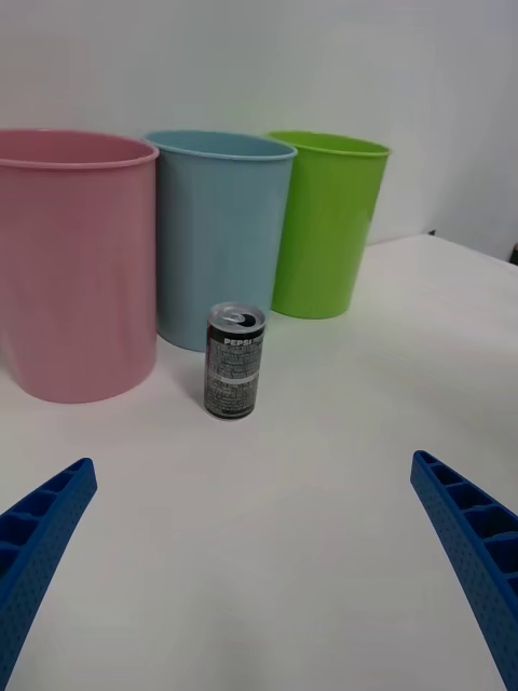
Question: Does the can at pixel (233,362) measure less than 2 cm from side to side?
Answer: no

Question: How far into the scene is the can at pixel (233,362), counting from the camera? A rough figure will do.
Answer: ~37 cm

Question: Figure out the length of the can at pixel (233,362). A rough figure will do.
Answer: ~11 cm

